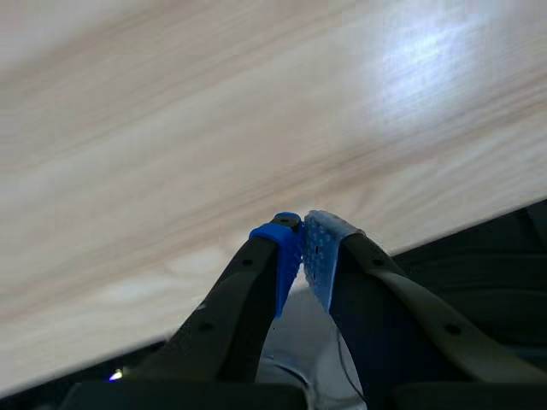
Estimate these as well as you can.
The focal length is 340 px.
<question>What's the 3D distance the wooden table near column 214, row 128 to point column 397, row 149? Answer in mm. Roughly is fine. Spell it out.</question>
<answer>ninety-eight millimetres</answer>
<question>What's the 3D distance point column 122, row 349 to point column 390, row 44? Answer in mm. Roughly is fine. Spell it out.</question>
<answer>two hundred sixteen millimetres</answer>
<question>What's the 3D distance point column 21, row 211 to point column 433, row 16? Answer in mm. Roughly is fine. Spell it out.</question>
<answer>two hundred sixty-two millimetres</answer>
<question>What's the 3D distance point column 106, row 248 to point column 522, row 85? Answer in mm. Roughly is fine. Spell it out.</question>
<answer>two hundred thirty millimetres</answer>
